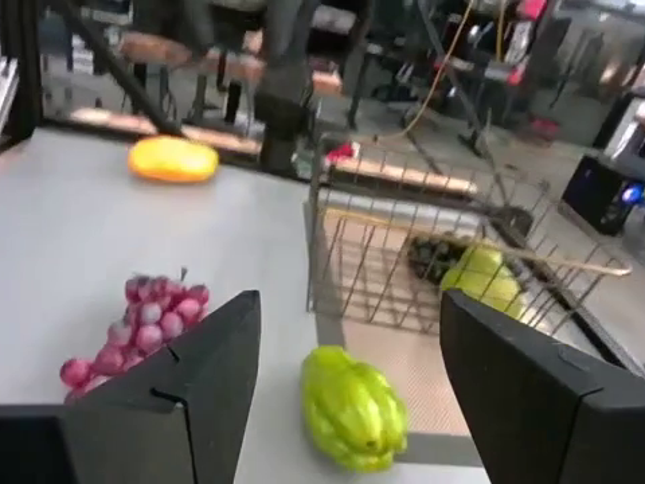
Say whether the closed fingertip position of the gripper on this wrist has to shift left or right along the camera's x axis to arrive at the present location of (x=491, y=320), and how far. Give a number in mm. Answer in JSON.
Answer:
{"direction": "right", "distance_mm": 24}

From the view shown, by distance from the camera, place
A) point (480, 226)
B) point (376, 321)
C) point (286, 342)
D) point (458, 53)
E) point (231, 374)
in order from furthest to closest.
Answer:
1. point (458, 53)
2. point (480, 226)
3. point (376, 321)
4. point (286, 342)
5. point (231, 374)

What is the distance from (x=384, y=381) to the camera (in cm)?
29.1

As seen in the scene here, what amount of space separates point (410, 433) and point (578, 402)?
0.293m

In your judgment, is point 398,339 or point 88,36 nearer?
point 398,339

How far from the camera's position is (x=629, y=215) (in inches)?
124.90

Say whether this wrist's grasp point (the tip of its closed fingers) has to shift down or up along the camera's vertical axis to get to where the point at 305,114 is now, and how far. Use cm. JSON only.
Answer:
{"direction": "up", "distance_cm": 19.9}

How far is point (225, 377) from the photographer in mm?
74

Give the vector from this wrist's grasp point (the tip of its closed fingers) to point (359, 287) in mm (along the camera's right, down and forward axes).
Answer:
(30, 31, 369)

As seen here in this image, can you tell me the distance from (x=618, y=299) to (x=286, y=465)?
2.632 m

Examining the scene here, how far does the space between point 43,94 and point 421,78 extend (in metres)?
3.669

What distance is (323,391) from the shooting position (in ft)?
0.932

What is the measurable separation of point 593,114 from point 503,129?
0.926 metres

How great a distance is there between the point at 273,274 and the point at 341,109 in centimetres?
378.8

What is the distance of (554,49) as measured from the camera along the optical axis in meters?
4.287

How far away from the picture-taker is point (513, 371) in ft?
0.250

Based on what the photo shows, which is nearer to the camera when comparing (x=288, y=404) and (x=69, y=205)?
(x=288, y=404)

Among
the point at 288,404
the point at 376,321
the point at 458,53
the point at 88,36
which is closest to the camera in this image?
the point at 288,404

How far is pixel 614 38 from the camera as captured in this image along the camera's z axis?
4229mm

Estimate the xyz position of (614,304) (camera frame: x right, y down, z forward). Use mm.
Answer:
(1535, 328, 2298)

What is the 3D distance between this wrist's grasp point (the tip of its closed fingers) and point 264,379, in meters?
0.253

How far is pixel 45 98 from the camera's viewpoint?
612 mm

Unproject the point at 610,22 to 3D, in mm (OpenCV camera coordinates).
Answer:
(2769, -2110, 4169)

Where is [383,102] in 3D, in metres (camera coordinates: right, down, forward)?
(0.553, -1.261, 3.966)

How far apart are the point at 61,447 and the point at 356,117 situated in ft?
13.680

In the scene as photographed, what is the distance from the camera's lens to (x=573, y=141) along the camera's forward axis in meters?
4.728

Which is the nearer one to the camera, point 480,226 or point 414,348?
point 414,348
